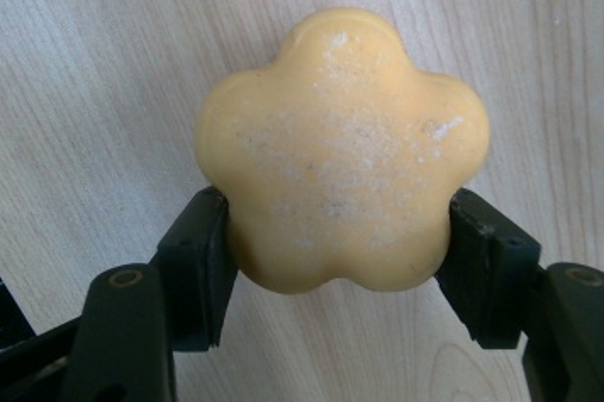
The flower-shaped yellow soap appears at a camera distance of 6.7 cm.
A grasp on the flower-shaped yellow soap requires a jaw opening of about 5.5 cm.
